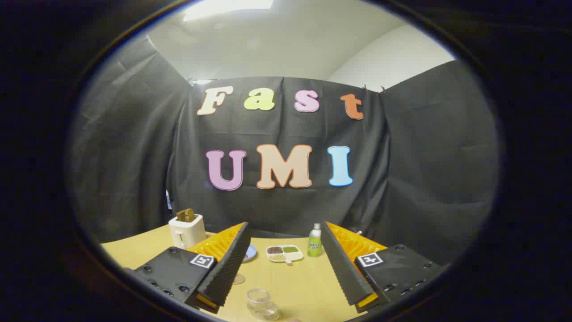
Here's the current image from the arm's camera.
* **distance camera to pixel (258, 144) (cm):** 92.0
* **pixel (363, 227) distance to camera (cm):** 85.1
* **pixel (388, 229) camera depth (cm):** 75.0
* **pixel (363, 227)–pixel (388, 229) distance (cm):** 19.5
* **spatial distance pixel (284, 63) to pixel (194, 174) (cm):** 202.7
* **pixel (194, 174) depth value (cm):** 89.0
